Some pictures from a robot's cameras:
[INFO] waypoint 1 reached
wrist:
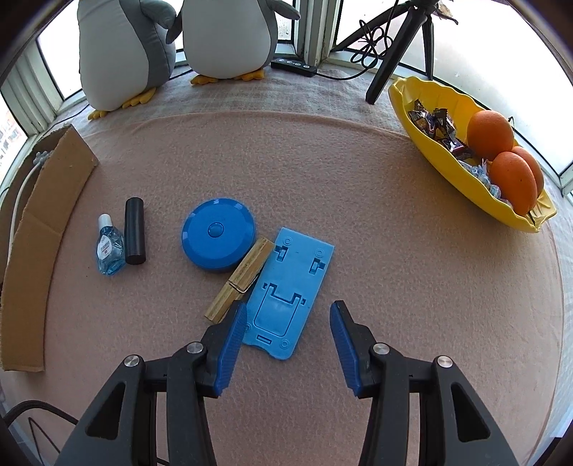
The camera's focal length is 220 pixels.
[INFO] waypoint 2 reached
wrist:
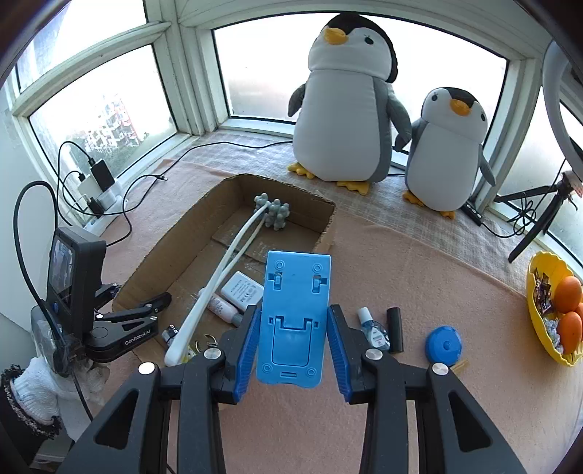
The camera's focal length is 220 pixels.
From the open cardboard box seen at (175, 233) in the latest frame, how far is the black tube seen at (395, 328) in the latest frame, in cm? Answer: About 29 cm.
